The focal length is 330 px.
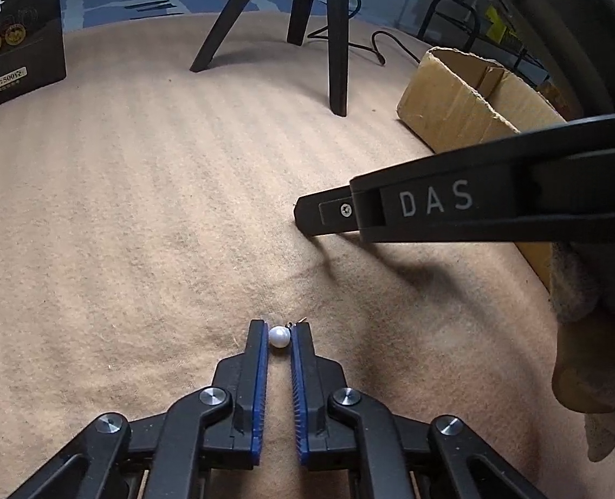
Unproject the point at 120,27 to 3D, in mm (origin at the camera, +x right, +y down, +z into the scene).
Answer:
(-183, -226, 242)

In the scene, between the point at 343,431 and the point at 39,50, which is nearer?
the point at 343,431

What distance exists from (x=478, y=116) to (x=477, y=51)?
2.52 m

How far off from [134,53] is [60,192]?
169mm

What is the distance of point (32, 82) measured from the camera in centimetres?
16.3

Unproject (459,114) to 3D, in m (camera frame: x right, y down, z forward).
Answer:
(0.101, -0.087, 0.190)

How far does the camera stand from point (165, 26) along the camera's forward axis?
260mm

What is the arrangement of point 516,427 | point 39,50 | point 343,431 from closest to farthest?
point 343,431
point 516,427
point 39,50

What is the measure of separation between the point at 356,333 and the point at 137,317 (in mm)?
85

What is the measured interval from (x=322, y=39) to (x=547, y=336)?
351 millimetres

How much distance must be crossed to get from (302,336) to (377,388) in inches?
1.56

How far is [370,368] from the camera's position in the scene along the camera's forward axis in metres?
0.12

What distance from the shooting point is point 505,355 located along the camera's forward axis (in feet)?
0.47

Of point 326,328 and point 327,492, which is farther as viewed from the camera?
point 326,328

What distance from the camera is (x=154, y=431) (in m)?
0.07

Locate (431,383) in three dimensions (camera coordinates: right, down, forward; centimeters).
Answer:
(5.3, 5.6, 12.6)

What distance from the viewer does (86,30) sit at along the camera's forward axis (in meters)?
0.23

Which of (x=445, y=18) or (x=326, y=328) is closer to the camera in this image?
(x=326, y=328)

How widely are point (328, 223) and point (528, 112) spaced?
29.8 centimetres

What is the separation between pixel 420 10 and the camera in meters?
1.61

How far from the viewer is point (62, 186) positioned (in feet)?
0.43

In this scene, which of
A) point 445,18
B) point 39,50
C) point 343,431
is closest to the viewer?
point 343,431

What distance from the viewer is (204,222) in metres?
0.14
